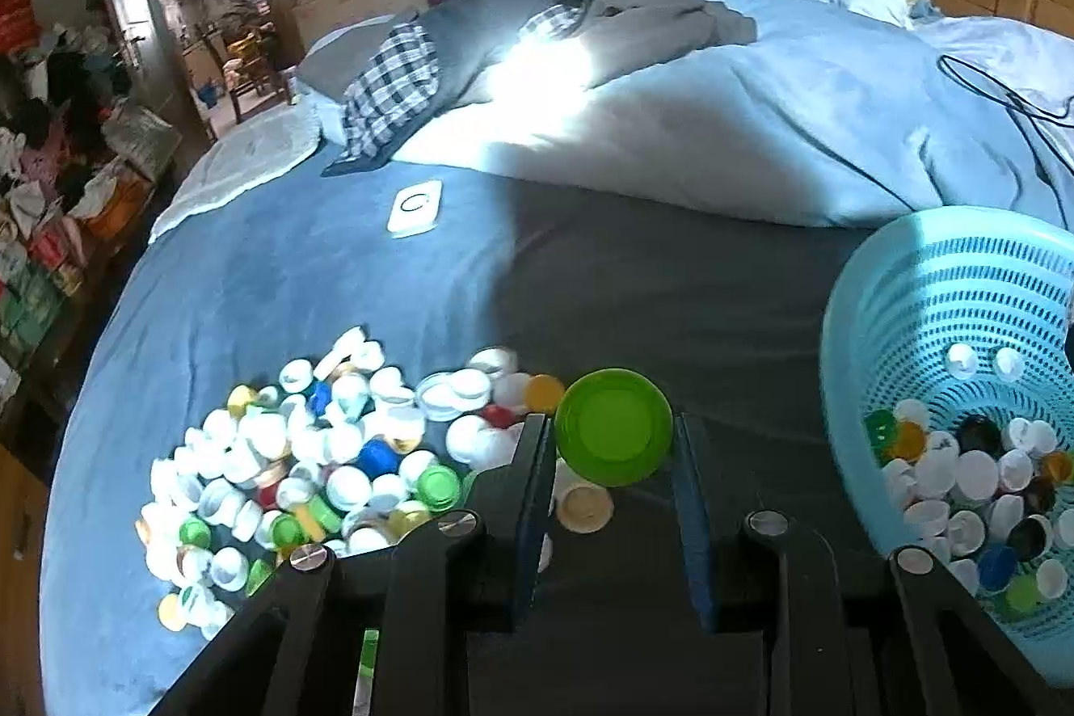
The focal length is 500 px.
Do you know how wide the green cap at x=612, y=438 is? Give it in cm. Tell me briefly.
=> About 2.8 centimetres.
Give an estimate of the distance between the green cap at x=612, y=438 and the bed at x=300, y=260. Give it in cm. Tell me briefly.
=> 57.0 centimetres
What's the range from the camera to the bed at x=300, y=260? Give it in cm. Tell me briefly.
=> Looks like 52.9 centimetres.
